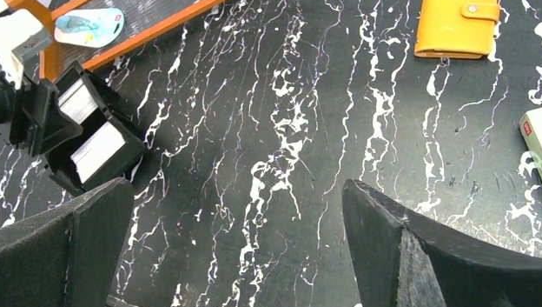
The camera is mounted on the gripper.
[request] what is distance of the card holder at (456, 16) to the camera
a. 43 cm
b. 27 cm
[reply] a.
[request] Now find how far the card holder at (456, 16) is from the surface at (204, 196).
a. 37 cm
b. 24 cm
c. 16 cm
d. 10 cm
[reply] a.
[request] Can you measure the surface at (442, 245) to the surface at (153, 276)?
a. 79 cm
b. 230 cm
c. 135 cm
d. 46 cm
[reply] d.
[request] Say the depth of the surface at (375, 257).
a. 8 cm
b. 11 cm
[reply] b.
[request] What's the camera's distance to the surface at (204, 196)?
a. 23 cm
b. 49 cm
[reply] b.
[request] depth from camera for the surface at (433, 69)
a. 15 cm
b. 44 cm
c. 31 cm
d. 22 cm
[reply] b.
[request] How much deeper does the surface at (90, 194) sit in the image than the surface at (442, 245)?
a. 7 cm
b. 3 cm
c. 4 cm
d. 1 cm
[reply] c.
